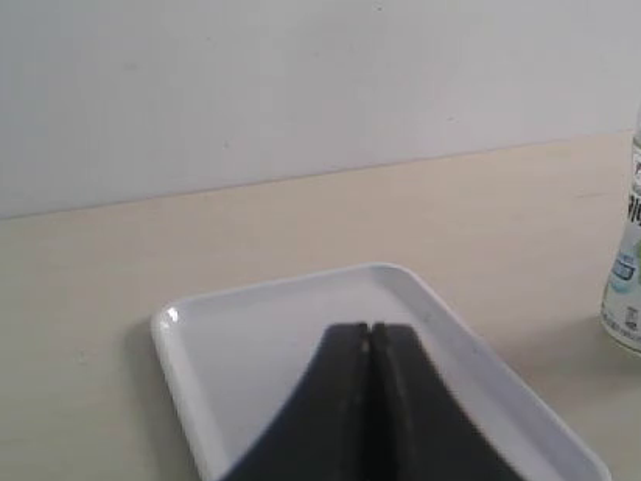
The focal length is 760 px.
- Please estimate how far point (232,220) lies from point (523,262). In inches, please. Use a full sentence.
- The real-world distance between point (232,220) and point (523,262) is approximately 9.8 inches.
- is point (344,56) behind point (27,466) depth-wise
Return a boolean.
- True
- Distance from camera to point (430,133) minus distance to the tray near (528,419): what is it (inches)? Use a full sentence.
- The depth gap between the tray near (528,419) and the farther point (430,133) is 13.9 inches.
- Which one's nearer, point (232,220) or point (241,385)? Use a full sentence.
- Depth-wise, of point (232,220) and point (241,385), the nearer is point (241,385).
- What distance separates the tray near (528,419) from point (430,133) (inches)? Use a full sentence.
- The estimated distance from point (430,133) to the tray near (528,419) is 16.2 inches.
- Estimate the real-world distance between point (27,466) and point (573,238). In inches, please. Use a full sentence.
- Going straight from point (27,466) to point (573,238) covers 17.8 inches.
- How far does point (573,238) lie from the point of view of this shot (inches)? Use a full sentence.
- The camera is separated from point (573,238) by 25.7 inches.
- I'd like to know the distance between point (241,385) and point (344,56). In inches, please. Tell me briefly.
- Straight-line distance, point (241,385) to point (344,56): 14.3 inches.
